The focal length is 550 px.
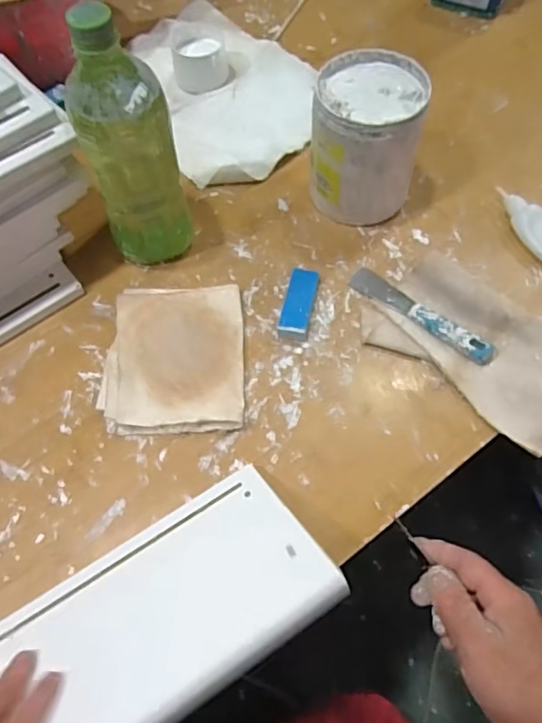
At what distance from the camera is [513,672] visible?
0.979ft

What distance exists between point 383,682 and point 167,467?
0.831 m

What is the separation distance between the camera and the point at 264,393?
0.462 metres

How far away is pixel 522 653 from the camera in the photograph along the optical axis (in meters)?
0.303

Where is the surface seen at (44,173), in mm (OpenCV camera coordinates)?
(-180, -149, 437)

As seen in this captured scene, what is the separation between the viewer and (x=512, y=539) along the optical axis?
3.665 feet

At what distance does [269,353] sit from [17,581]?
0.260 meters

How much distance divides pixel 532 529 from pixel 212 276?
950 millimetres

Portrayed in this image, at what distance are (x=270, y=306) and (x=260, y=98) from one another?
11.19 inches

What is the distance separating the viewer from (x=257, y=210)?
0.558 metres

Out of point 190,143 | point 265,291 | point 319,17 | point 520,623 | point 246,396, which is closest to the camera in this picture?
point 520,623

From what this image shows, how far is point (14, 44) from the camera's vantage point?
590 mm

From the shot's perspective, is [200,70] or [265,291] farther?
[200,70]

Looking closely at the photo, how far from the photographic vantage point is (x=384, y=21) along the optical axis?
694 millimetres

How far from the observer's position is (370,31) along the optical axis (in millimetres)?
678

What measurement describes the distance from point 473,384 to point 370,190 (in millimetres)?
197

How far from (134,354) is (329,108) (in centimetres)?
26.4

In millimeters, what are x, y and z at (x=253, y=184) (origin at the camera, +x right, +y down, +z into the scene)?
(-18, -184, 574)

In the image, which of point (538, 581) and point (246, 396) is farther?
point (538, 581)

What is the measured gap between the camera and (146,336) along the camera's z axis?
1.580ft

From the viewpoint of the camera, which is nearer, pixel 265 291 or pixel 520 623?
pixel 520 623

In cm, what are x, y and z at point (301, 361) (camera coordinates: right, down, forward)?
(2.6, 0.0, 47.8)

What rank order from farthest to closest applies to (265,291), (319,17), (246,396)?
(319,17) → (265,291) → (246,396)
